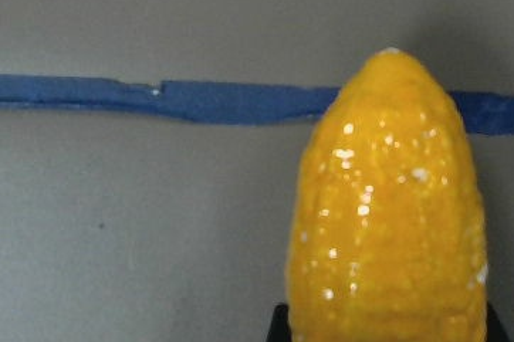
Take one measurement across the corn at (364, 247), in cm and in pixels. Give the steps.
True span ≈ 3.9 cm
Opposite edges: (288, 247), (484, 247)
Span in pixels = 484 - 288 = 196 px
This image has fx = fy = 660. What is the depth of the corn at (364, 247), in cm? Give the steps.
Depth = focal length × true span / span in pixels = 660 × 3.9 / 196 = 13.1 cm
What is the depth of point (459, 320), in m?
0.122
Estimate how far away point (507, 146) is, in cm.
15.7
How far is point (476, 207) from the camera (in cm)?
12.9
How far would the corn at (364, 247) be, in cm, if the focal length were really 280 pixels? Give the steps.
Depth = focal length × true span / span in pixels = 280 × 3.9 / 196 = 5.6 cm
